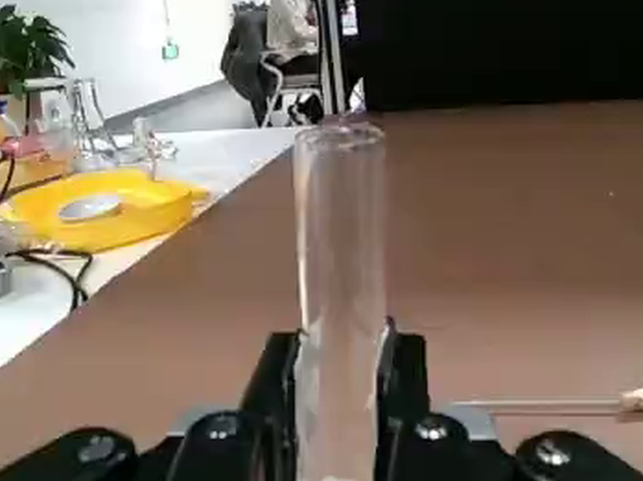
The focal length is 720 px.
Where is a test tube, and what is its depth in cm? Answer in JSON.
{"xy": [339, 192], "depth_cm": 13.6}
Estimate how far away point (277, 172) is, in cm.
91.2
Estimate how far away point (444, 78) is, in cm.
126.9
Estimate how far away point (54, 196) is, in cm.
76.6
